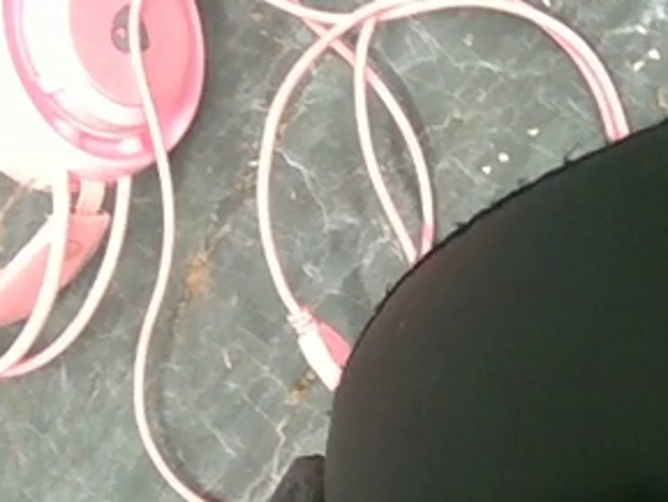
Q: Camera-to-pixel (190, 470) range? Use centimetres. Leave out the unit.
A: 40.8
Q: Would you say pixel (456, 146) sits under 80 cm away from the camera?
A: yes
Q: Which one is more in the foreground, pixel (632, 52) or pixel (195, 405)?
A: pixel (632, 52)
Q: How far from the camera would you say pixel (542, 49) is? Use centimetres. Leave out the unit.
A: 35.6
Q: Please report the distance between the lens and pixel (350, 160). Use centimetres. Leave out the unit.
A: 38.6
